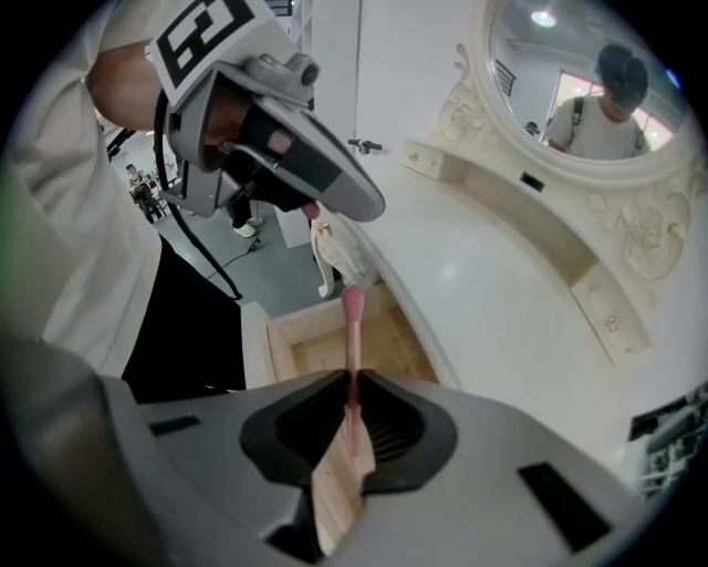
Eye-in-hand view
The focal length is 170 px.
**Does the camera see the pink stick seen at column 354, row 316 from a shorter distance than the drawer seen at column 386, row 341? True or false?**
True.

